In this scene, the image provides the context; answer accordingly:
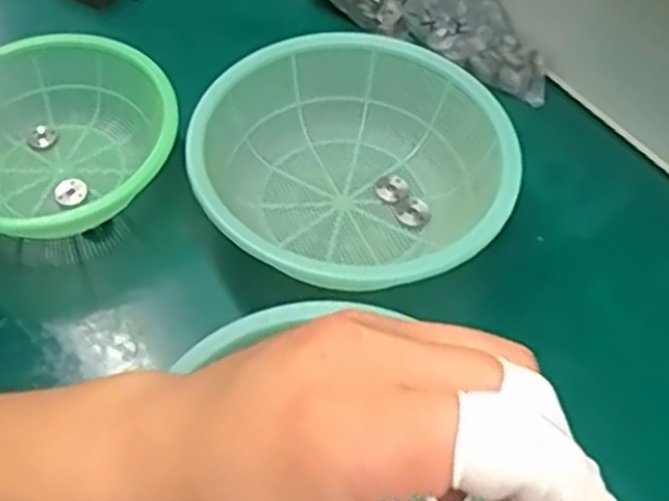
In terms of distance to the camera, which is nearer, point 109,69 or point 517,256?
point 517,256

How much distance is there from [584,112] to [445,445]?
0.45 m

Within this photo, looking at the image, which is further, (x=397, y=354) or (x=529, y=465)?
(x=397, y=354)

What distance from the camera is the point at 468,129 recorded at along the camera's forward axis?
0.51m

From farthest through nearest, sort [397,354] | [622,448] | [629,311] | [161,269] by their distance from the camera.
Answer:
1. [161,269]
2. [629,311]
3. [622,448]
4. [397,354]

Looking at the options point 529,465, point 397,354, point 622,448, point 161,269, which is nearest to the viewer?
point 529,465

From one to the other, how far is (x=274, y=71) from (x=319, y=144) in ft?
0.20

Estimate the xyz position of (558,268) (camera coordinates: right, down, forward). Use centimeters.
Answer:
(12.9, 0.8, 49.2)

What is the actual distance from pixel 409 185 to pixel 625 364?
6.33 inches

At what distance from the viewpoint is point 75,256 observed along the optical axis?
0.50 meters

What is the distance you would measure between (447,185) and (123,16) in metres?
0.40

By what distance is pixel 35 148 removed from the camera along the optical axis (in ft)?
1.74

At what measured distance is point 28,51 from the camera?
20.32 inches

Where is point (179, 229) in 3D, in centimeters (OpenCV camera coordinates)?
(-10.3, -1.4, 52.0)

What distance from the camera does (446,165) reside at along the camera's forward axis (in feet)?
1.71

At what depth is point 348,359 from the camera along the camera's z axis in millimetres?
209

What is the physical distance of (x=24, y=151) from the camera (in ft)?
1.73

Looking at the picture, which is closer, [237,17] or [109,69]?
[109,69]

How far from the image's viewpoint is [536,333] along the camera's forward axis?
0.46 metres

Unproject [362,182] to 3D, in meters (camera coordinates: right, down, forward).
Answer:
(0.018, -0.047, 0.535)

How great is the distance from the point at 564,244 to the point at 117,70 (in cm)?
32.2

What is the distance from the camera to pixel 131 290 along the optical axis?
1.779 feet

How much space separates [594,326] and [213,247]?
0.24m
